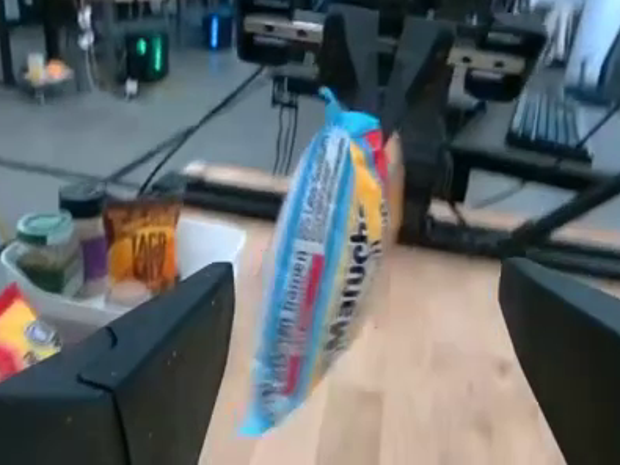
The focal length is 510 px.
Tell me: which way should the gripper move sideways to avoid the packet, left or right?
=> Right.
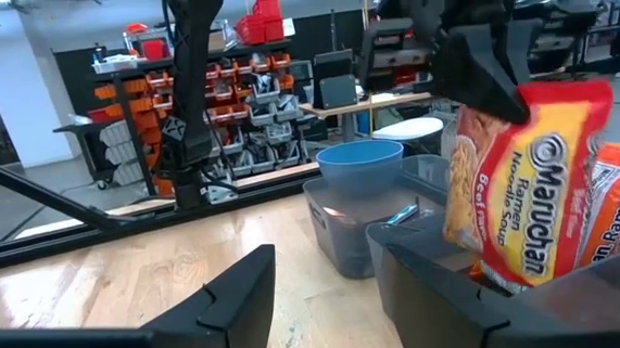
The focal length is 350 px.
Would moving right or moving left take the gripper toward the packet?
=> Right.
